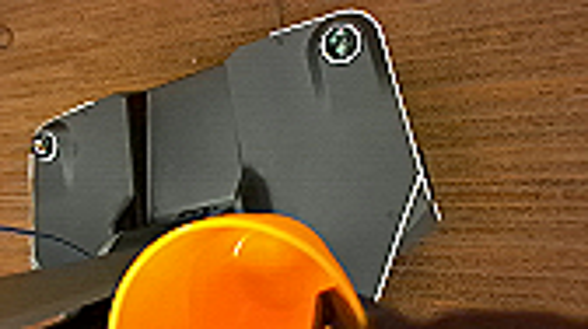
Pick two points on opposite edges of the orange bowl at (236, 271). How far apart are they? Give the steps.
Physical size ≈ 7.8 cm
Edge pixels: (127, 271), (341, 271)
Size in the image = 341 - 127 = 214 px
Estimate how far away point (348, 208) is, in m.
0.401
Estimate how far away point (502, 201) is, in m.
0.557
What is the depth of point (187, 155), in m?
0.524
